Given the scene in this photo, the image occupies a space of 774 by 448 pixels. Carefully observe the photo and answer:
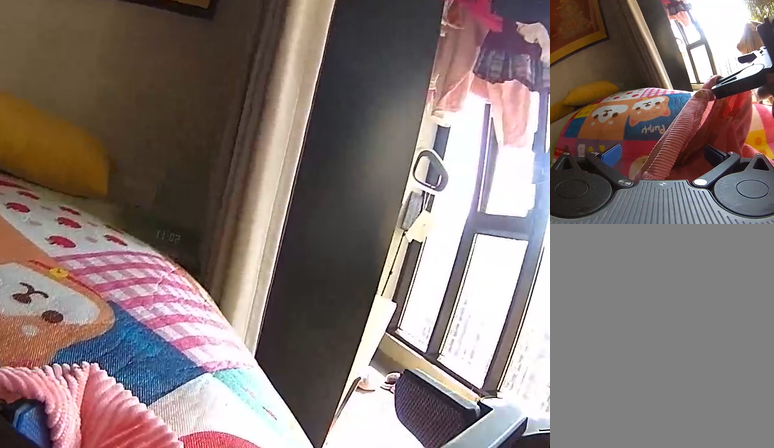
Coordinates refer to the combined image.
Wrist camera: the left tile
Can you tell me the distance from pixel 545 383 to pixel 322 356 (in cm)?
182.5

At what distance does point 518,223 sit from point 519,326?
1.928 feet

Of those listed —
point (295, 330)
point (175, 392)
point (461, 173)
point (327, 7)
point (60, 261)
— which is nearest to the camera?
point (175, 392)

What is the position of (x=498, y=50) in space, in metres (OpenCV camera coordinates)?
(1.031, -0.808, 1.874)

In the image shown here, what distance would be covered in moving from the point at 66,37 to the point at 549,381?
2534mm

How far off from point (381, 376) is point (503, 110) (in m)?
1.731

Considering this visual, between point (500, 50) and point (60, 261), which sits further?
point (500, 50)

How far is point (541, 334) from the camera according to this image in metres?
2.152

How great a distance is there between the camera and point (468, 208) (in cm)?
297.8

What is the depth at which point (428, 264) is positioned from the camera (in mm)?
3283

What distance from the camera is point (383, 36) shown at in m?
0.881

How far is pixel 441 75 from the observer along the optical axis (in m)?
2.145

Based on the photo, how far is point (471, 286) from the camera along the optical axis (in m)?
2.789

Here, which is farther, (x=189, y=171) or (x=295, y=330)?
(x=189, y=171)

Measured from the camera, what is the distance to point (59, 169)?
2.642 feet

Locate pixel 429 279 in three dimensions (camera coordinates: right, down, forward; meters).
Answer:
(1.121, 0.389, 3.238)

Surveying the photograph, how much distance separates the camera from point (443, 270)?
10.188ft
